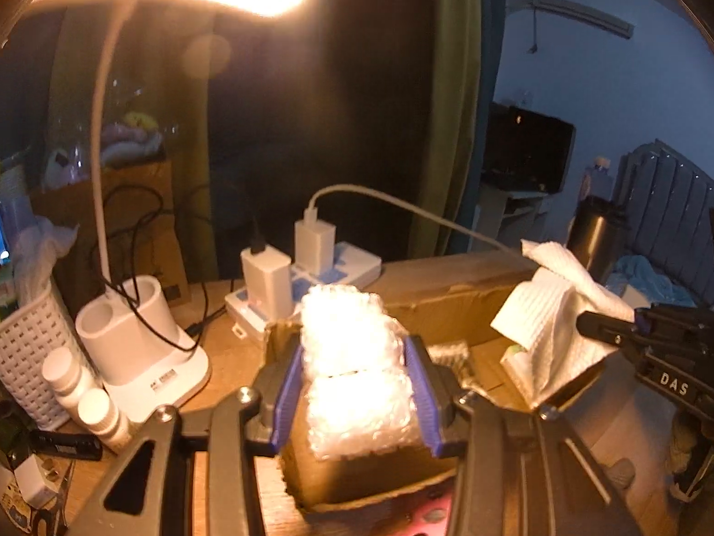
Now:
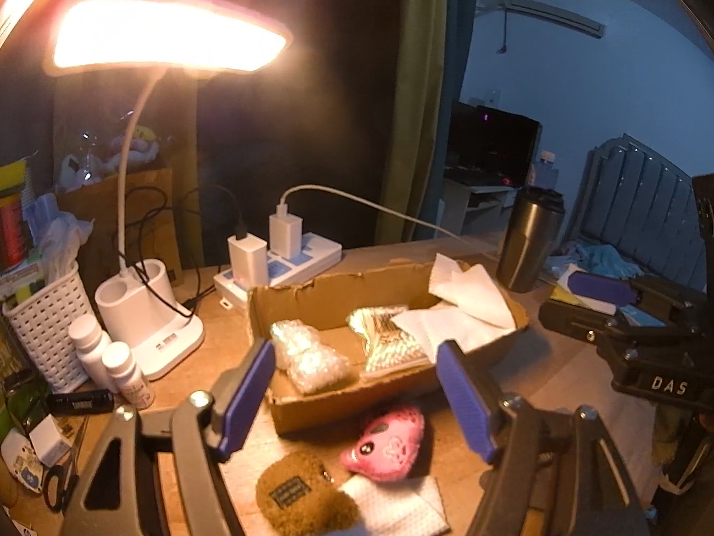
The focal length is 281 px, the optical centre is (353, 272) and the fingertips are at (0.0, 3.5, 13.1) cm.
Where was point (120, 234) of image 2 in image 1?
[101, 247]
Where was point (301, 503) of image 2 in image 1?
out of view
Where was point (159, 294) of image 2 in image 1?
[150, 324]
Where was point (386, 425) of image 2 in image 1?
[443, 511]
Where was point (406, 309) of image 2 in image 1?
[464, 347]
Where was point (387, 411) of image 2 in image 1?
[443, 493]
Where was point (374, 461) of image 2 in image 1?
out of view
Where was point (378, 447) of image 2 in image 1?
out of view
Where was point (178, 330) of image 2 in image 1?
[177, 365]
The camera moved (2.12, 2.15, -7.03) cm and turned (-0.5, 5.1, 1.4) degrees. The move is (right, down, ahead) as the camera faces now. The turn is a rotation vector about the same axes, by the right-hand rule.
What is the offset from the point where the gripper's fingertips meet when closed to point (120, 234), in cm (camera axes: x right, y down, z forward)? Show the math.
Same point in image 1: (101, 247)
Lens distortion: too large to triangulate
Estimated depth: about 20.0 cm
Right of the camera: about -22.5 cm
Down from the camera: about -3.7 cm
Offset = (right, down, depth) - fingertips = (-22.5, -3.7, 20.0) - (0.0, 3.5, 13.1) = (-22.5, -7.2, 6.9) cm
Would the fingertips close on that exact spot? no
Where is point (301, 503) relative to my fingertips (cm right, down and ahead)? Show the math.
Same point in image 1: out of view, so can't triangulate
Estimated depth: about 12.6 cm
Right of the camera: about -3.2 cm
Down from the camera: about 14.0 cm
Offset = (right, down, depth) - fingertips = (-3.2, 14.0, 12.6) - (0.0, 3.5, 13.1) = (-3.2, 10.5, -0.5) cm
Would the fingertips close on that exact spot? no
